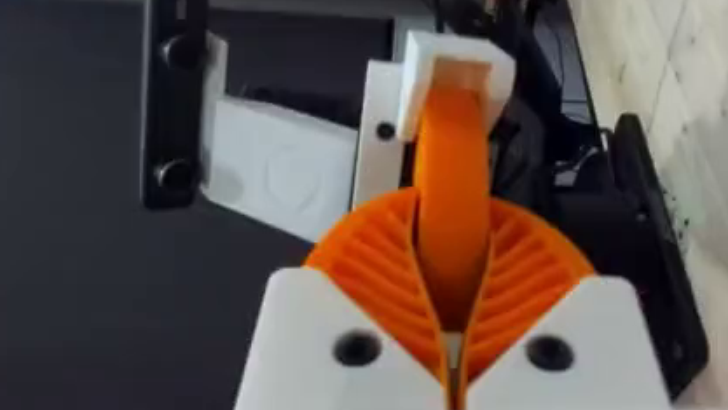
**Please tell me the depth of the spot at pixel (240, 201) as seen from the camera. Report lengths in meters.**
Roughly 0.333 meters

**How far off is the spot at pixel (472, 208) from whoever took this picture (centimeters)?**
Roughly 14.4 centimeters

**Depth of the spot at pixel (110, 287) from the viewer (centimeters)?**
Roughly 268.7 centimeters

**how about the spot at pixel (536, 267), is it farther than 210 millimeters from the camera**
Nope

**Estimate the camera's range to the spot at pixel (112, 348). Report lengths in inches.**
Roughly 100.0 inches

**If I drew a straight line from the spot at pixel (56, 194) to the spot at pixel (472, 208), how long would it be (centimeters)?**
Roughly 310.5 centimeters

